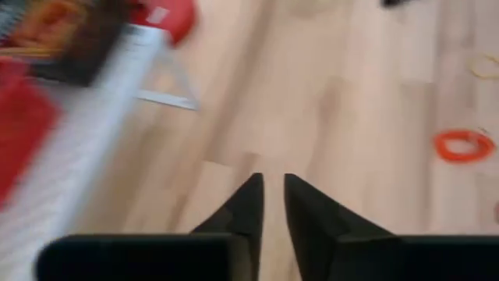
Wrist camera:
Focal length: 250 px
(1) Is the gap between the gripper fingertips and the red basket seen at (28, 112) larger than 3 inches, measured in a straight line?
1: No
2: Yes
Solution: 2
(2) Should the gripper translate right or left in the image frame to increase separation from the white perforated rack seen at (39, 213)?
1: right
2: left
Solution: 1
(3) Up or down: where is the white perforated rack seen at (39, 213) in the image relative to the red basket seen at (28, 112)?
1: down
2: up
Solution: 1
